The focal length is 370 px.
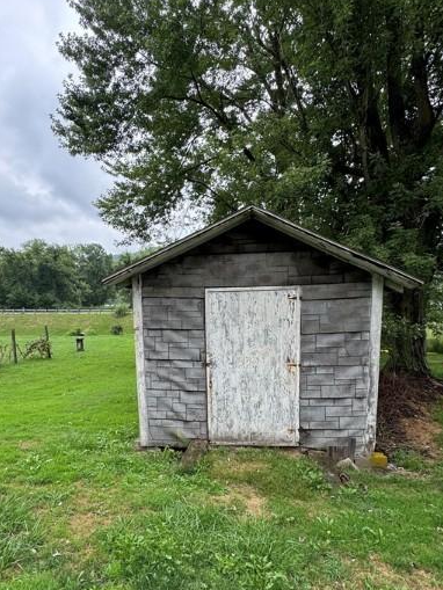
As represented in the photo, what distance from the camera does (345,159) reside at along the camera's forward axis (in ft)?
32.7

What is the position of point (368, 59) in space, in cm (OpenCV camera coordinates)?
(267, -427, 761)

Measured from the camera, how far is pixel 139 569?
2.62 meters

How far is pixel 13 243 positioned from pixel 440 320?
76.3 meters

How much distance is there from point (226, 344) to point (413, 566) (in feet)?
10.5

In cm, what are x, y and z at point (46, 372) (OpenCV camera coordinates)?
(-577, 259, 1160)

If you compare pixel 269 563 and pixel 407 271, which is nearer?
pixel 269 563

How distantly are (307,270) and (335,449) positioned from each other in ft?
8.27

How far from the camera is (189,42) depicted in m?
10.3

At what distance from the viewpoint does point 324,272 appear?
520 centimetres

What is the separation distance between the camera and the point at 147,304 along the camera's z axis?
17.7 feet

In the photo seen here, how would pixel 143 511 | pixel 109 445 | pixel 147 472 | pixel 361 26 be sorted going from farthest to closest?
pixel 361 26
pixel 109 445
pixel 147 472
pixel 143 511

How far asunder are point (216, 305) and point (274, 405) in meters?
1.66

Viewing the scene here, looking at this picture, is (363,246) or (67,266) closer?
(363,246)

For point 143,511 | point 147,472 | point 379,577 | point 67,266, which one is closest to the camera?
point 379,577

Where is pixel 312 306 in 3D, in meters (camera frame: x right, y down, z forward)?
(1.24, 0.20, 5.19)

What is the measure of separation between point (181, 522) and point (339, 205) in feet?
24.6

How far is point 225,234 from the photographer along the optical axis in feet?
17.5

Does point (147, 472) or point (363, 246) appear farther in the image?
point (363, 246)

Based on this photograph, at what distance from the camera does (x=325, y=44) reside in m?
7.70

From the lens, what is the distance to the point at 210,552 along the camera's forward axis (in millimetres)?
2869

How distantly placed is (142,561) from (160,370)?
112 inches

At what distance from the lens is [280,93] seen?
11270mm
